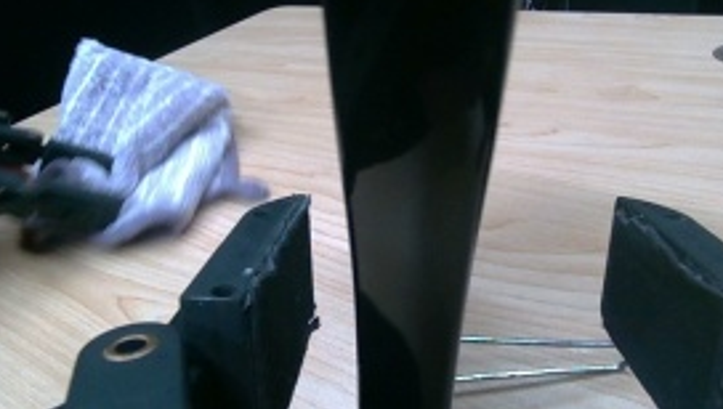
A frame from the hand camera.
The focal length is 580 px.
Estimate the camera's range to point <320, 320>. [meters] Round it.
About 0.25 m
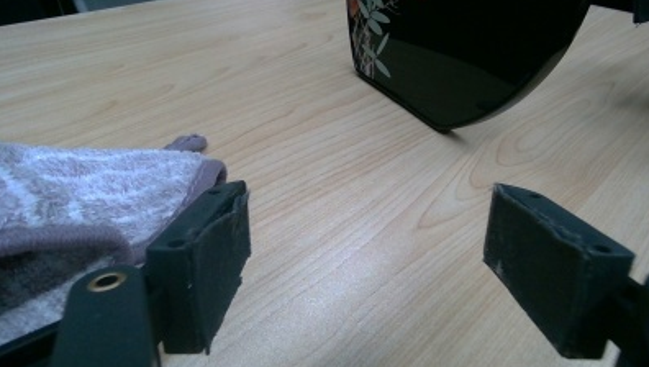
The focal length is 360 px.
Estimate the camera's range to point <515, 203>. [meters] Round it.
About 0.08 m
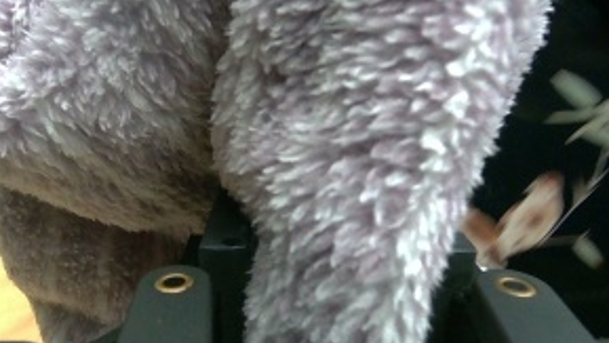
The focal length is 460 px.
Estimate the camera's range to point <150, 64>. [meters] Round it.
About 0.08 m
